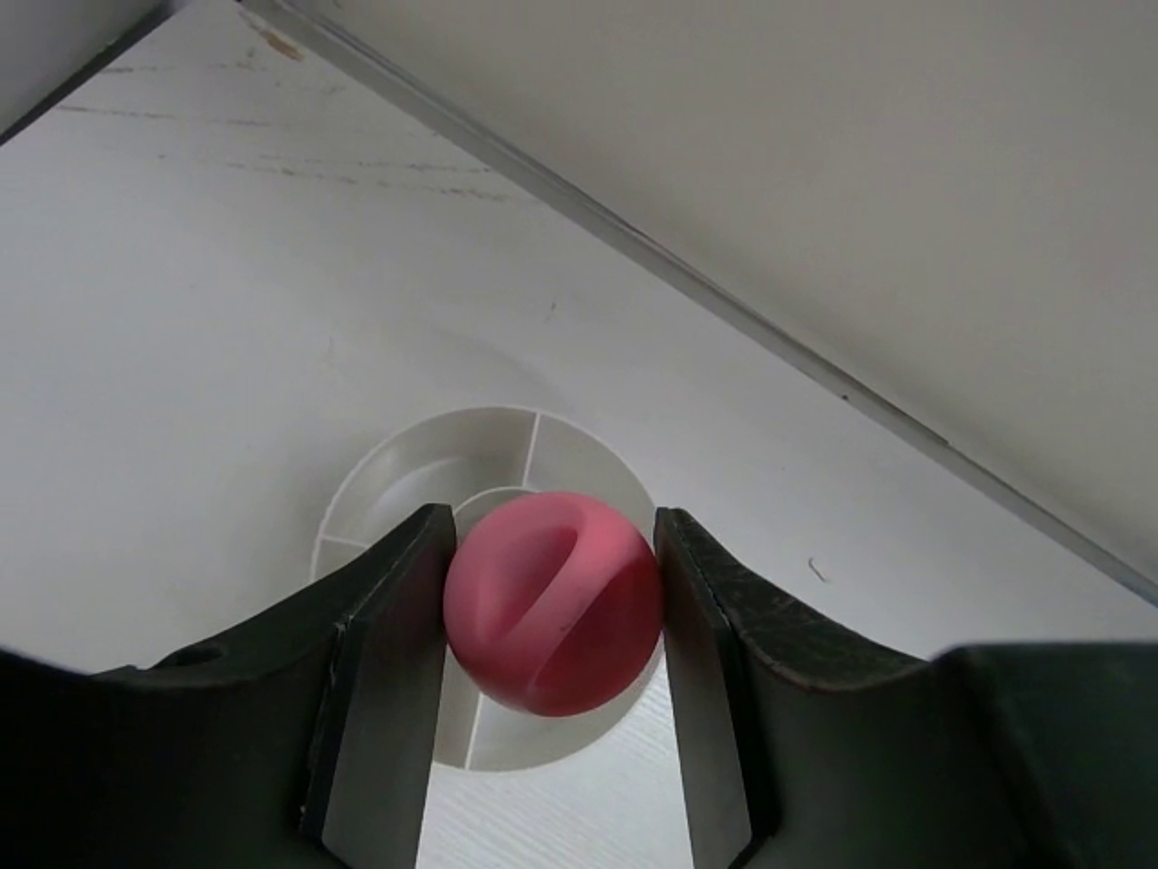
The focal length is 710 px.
(1) what is distance of the thin metal strip to the camera
Measure in meters. Tell me briefly.
Solution: 0.483 m.
(2) what is distance of the pink-ended cylinder to the camera
Measure in meters. Tell me briefly.
Solution: 0.119 m.
(3) I'm about to grab the pink-ended cylinder. How wide is it, in meters? Tell me briefly.
Solution: 0.039 m or so.
(4) Distance between the thin metal strip located at [724, 299] and the pink-ended cylinder located at [552, 616] please
Measure in meters. Tell me briefly.
Solution: 0.399 m
